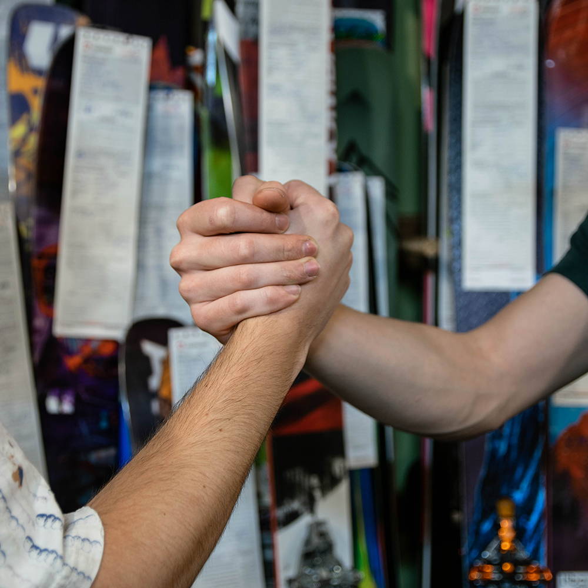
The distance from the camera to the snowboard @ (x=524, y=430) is 2.09 metres.
